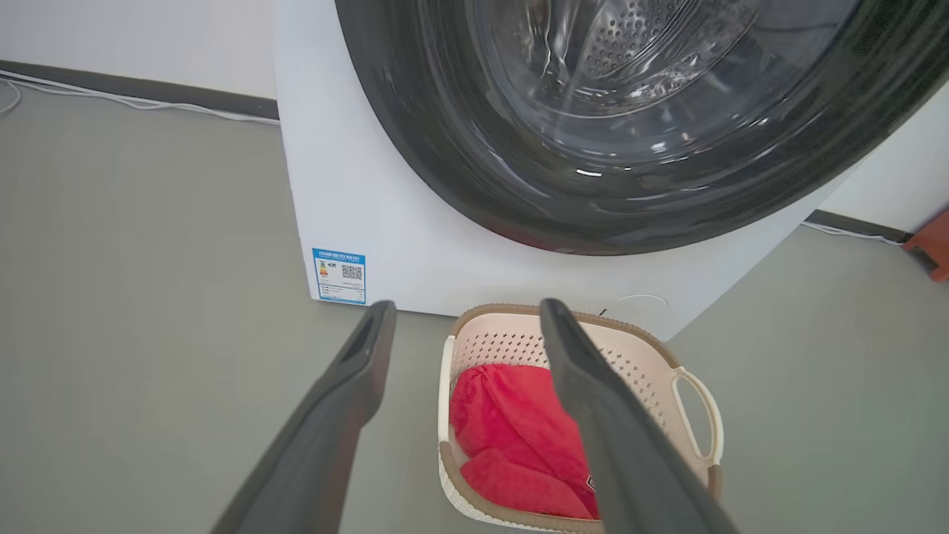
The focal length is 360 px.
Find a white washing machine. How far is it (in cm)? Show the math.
Location: (574, 150)
Endpoints: (288, 169), (852, 169)
Apparent size = 852 − 288 = 564 px
Real size ≈ 55.5 cm
Distance from the camera = focal length × real size ÷ apparent size = 360 × 55.5 ÷ 564 = 35.4 cm
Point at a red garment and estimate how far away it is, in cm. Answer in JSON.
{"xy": [525, 469], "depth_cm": 38.8}
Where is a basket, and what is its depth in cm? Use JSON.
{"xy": [495, 336], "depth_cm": 46.9}
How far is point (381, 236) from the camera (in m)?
0.441
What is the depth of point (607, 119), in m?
0.364
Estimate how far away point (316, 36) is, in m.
0.277
